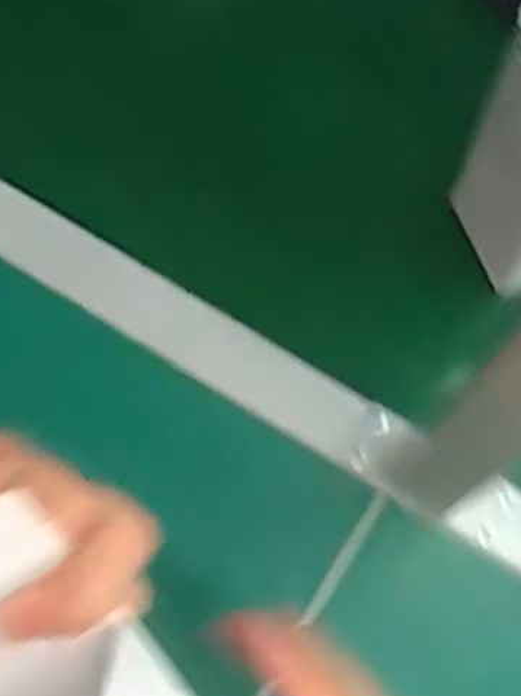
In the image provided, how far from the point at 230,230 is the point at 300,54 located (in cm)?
19.4

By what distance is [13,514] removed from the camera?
218mm

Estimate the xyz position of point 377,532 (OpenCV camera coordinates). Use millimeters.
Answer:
(68, 107, 524)

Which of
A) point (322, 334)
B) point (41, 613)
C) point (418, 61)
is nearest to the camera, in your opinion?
point (41, 613)

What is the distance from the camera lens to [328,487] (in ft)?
1.72

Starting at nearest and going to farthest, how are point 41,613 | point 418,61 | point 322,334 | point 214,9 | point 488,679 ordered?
1. point 41,613
2. point 488,679
3. point 214,9
4. point 418,61
5. point 322,334

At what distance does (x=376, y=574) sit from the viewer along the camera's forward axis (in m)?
0.52

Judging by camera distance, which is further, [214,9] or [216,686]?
[214,9]

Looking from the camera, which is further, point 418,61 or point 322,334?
point 322,334

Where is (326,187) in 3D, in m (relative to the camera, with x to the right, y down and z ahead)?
(0.071, -0.173, 0.986)

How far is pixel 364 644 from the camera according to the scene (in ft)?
1.71

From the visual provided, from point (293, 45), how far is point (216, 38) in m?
0.08

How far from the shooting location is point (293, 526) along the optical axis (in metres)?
0.53

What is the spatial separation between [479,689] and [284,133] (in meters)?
0.62

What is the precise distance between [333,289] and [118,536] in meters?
0.82

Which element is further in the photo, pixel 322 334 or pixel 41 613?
pixel 322 334

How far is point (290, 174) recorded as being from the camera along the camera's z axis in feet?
3.19

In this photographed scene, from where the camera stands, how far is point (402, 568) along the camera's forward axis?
1.712ft

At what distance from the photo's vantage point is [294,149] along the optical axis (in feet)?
3.15

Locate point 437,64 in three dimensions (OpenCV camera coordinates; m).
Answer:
(0.180, -0.287, 0.936)

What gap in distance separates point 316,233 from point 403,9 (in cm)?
24.2

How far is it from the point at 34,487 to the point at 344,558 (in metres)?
0.32

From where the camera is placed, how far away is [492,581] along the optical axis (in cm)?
51.0
